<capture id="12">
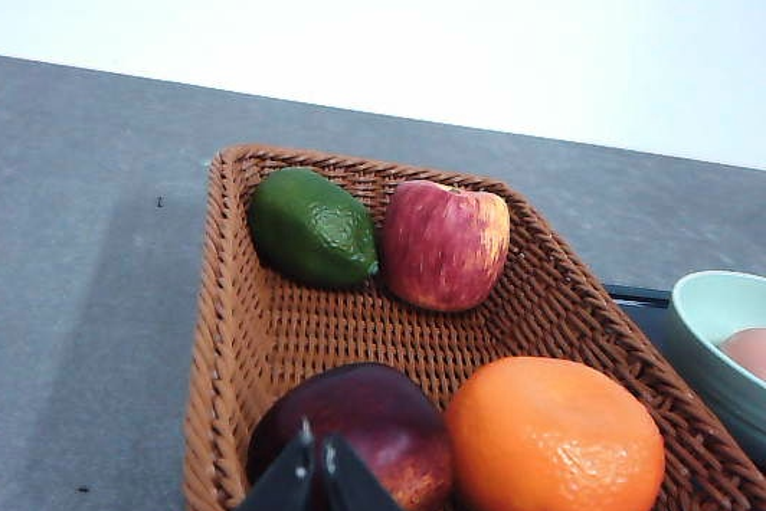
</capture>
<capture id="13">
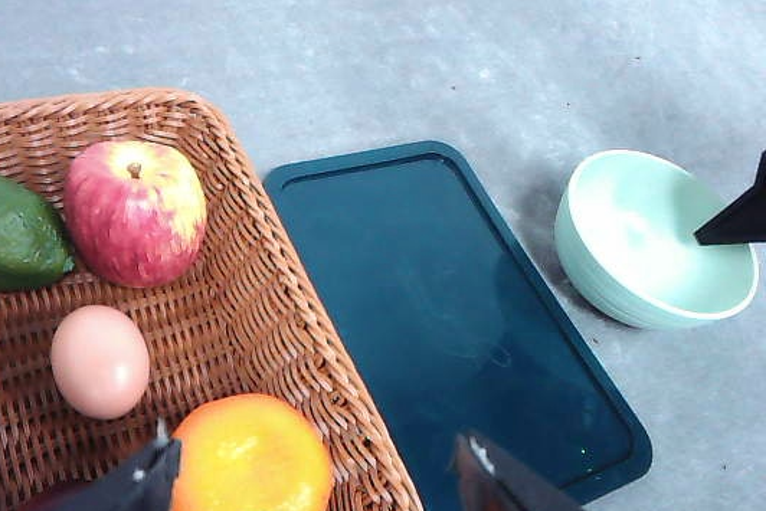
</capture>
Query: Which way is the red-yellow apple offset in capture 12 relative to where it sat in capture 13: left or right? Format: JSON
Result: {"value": "right"}
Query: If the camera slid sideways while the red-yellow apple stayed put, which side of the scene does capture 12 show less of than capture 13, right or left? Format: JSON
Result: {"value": "right"}
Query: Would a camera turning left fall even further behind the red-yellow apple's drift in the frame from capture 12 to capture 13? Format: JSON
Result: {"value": "no"}
